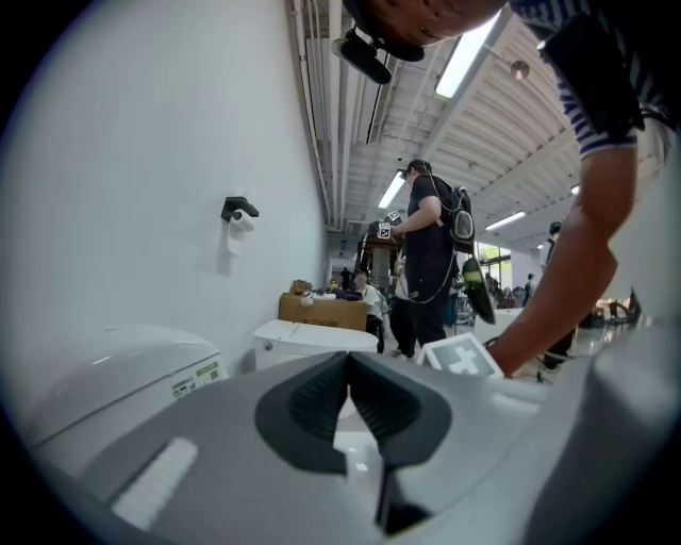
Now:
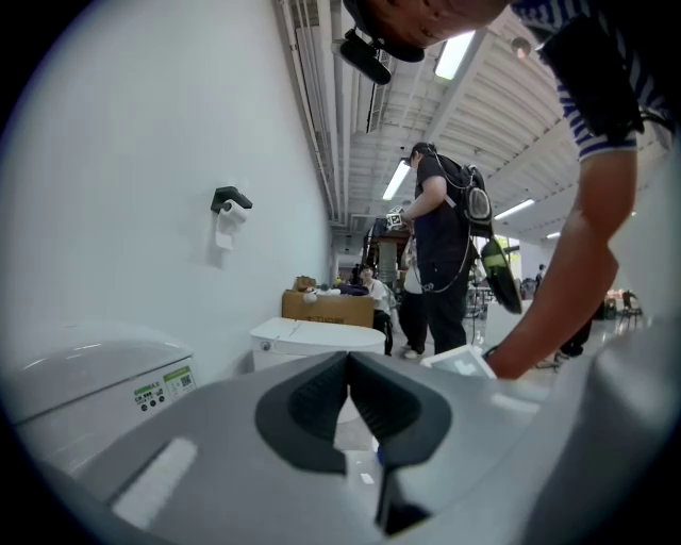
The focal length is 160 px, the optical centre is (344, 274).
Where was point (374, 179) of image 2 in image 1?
[371, 187]
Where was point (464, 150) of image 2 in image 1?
[459, 163]
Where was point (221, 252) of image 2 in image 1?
[229, 258]
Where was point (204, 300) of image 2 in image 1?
[212, 302]
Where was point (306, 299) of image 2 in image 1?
[303, 303]
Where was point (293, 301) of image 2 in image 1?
[290, 304]
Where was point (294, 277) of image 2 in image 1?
[291, 281]
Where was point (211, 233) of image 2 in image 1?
[221, 240]
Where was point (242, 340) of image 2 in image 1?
[244, 340]
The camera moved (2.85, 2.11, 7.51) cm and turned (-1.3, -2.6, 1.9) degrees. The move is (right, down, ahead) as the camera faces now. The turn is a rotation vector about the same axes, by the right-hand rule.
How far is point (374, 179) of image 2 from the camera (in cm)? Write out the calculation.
In image 1: (371, 187)
Lens distortion: too large to triangulate
Depth ≈ 284.8 cm
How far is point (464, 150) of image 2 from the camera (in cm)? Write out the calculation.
In image 1: (459, 163)
Lens distortion: too large to triangulate
Depth ≈ 180.5 cm
